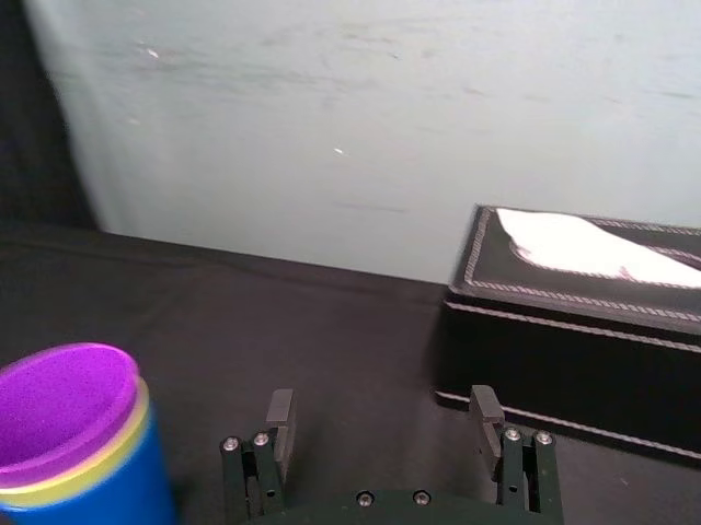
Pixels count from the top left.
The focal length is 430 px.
1. If I drew a straight line from the surface at (336, 488) to the surface at (113, 304), how long would it be? No need to be exact.
Around 287 mm, point to point.
2. What depth would a depth sensor at the camera report for the surface at (336, 488)? No need to be exact.
Close to 245 mm.
3. I'd like the distance from the camera to the surface at (364, 232). No need to be exact.
Estimated at 721 mm.
4. What's the depth to the surface at (65, 46)? No need to be exact.
Close to 743 mm.
5. So is the surface at (113, 304) further from the camera than 300 mm, would you say?
Yes
6. Estimate the real-world distance between the surface at (497, 160) and the surface at (107, 497). No need to be exact.
About 566 mm.
7. I need to know: is the surface at (497, 160) nearer the camera than the surface at (107, 497) is?
No
